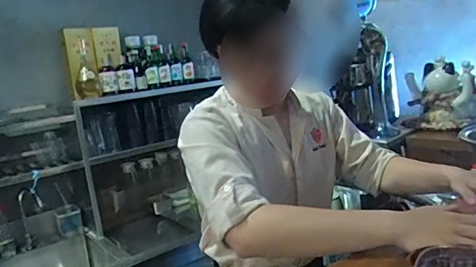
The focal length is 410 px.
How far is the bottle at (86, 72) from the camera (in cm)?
182.5
